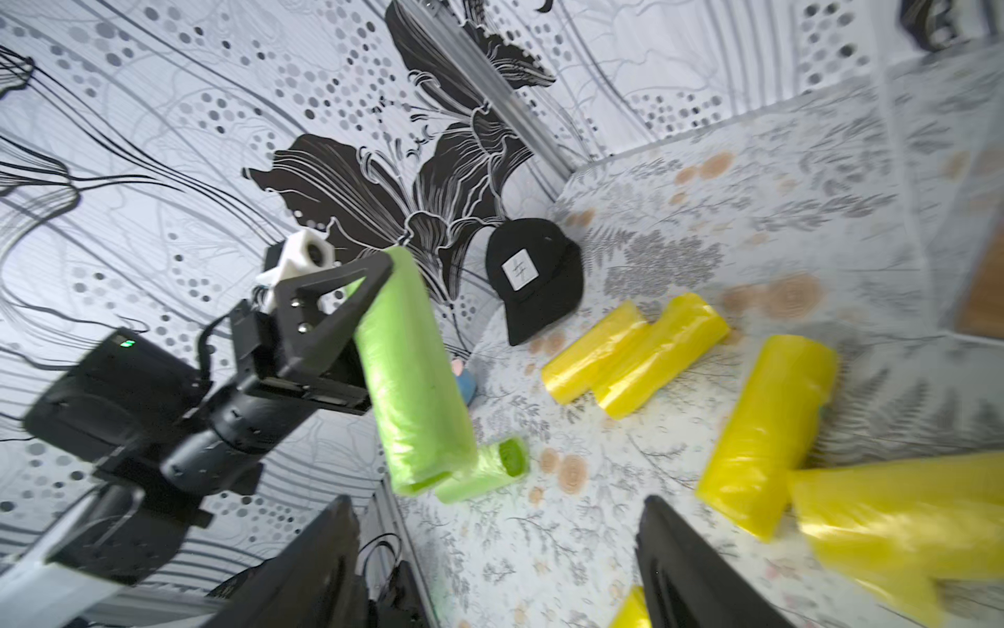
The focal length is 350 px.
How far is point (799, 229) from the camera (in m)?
0.34
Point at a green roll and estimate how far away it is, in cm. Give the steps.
Location: (423, 422)
Edges: (387, 280), (438, 481)
Size in the image = √((438 − 387)² + (481 − 280)²) = 207 px
Actual size ≈ 11.6 cm
Distance = focal length × actual size ÷ size in the image = 350 × 11.6 ÷ 207 = 19.6 cm
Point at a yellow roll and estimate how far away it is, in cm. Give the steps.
Location: (765, 443)
Edges: (731, 519), (813, 341)
Size in the image = √((813 − 731)² + (519 − 341)²) = 196 px
Actual size ≈ 12.9 cm
Distance = focal length × actual size ÷ size in the image = 350 × 12.9 ÷ 196 = 23.0 cm
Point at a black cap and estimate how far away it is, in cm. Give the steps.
Location: (531, 258)
Edges: (519, 219), (553, 322)
Size in the image = √((553 − 519)² + (322 − 219)²) = 108 px
Actual size ≈ 18.2 cm
Distance = focal length × actual size ÷ size in the image = 350 × 18.2 ÷ 108 = 59.0 cm
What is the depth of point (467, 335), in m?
0.78
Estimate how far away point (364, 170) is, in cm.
62.9
